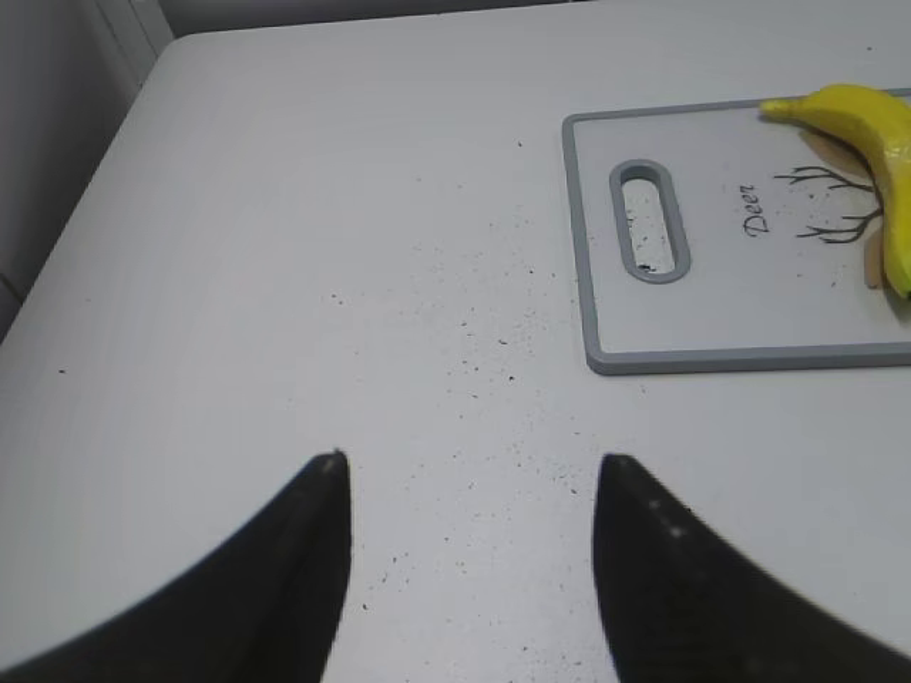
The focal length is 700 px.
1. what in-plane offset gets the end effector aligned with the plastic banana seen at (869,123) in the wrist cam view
Move 25.0cm to the right and 3.4cm up.
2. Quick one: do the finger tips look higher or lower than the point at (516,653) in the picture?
The finger tips are higher in the picture.
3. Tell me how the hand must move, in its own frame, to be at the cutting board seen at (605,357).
It's 7.6cm to the right, 8.1cm down and 25.0cm forward.
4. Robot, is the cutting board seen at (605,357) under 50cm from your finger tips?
yes
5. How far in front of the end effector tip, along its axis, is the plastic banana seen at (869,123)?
Estimated 35.4cm.
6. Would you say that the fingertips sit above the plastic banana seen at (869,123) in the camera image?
No.
